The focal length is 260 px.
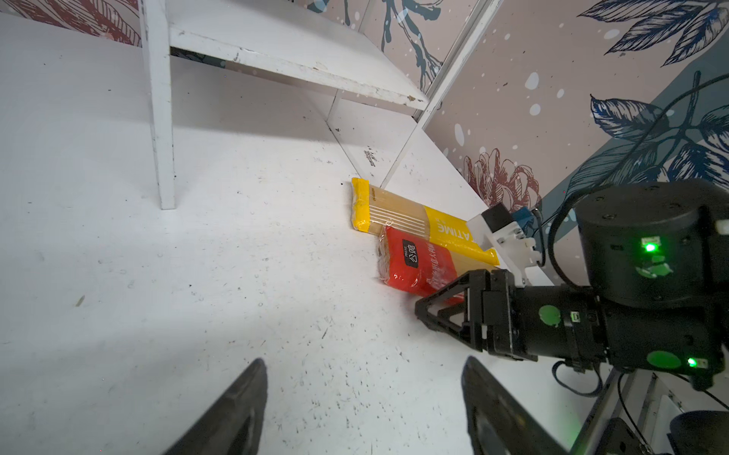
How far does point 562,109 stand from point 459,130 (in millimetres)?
251

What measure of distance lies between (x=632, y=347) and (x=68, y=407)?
0.366 metres

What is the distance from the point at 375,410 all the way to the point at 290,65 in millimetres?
292

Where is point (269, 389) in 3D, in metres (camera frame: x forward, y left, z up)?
(0.206, 0.075, -0.126)

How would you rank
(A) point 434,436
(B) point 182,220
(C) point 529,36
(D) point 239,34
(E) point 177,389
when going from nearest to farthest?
1. (E) point 177,389
2. (D) point 239,34
3. (A) point 434,436
4. (B) point 182,220
5. (C) point 529,36

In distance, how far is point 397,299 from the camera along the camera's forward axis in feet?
1.052

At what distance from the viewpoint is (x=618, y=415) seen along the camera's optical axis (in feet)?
1.181

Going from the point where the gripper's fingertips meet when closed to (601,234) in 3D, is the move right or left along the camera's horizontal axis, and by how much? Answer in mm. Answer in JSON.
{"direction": "right", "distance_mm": 152}

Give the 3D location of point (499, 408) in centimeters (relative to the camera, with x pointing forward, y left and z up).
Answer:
(7.0, -3.7, -4.7)

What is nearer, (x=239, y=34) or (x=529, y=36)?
(x=239, y=34)

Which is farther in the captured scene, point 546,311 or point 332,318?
point 332,318

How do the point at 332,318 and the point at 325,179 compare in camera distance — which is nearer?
the point at 332,318

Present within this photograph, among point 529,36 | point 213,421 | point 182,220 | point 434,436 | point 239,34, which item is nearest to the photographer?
point 213,421

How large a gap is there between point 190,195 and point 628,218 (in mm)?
377

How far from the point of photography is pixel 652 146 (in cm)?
44.7

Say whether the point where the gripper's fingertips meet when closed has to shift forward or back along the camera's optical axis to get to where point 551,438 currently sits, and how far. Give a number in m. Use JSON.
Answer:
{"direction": "back", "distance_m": 0.034}

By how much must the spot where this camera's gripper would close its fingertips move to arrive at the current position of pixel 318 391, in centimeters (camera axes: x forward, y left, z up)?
(12.6, 3.7, -8.5)

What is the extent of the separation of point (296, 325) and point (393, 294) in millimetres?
127

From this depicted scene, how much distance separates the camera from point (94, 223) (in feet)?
0.740

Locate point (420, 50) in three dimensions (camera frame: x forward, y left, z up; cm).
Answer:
(68.7, -15.4, 43.0)

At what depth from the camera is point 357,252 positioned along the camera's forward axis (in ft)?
1.116

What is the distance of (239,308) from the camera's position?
23.5cm

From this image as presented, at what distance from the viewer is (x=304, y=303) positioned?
0.264 metres

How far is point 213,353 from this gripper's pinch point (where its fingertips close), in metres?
0.169

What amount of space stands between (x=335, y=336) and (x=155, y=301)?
0.513ft

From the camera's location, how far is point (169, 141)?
212 mm

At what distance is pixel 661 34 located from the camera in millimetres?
428
